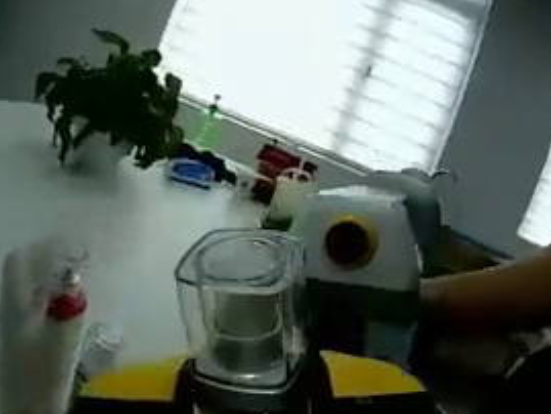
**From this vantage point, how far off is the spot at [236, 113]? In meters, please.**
2.548 meters

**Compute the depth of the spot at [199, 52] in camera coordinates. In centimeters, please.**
249.4 centimeters

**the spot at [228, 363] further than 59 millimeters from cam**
yes

